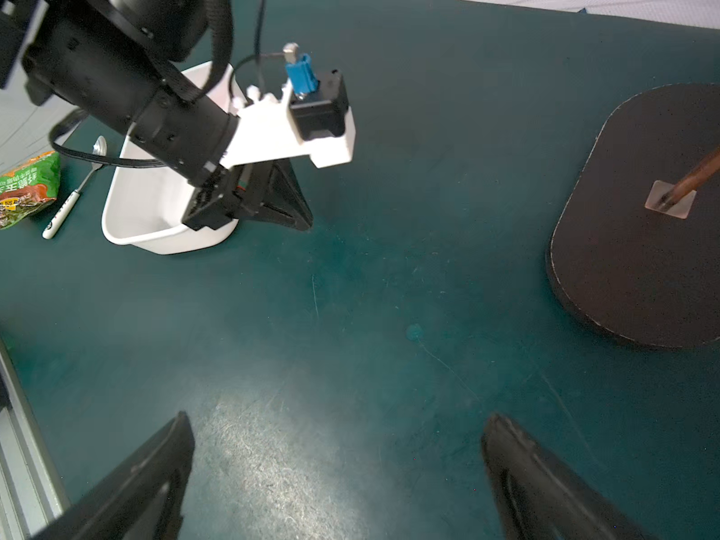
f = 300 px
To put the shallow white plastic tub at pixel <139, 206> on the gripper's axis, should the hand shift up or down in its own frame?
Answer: Down
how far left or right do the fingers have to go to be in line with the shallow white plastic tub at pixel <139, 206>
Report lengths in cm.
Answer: 26.9 centimeters left
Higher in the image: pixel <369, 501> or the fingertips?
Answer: The fingertips
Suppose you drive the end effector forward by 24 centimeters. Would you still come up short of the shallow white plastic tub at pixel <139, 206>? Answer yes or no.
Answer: Yes
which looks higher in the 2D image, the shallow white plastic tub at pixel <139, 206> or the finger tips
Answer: The shallow white plastic tub at pixel <139, 206>
